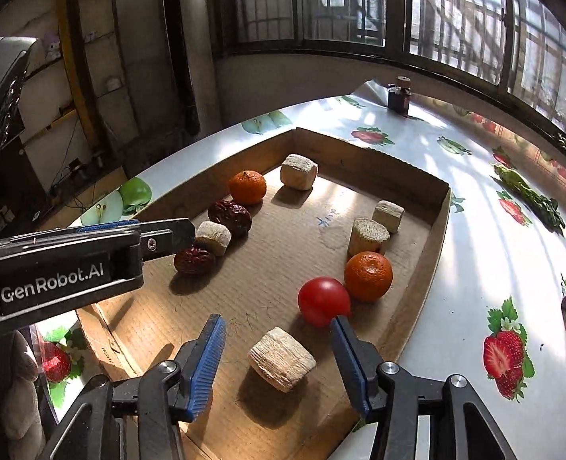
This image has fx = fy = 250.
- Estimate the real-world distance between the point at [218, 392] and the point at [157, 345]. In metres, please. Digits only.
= 0.055
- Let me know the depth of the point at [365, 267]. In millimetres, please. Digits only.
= 147
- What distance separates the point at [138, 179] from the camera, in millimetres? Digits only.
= 252
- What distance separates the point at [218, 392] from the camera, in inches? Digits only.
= 4.5
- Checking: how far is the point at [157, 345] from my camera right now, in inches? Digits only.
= 5.3
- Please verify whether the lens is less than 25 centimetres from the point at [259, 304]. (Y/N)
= Y
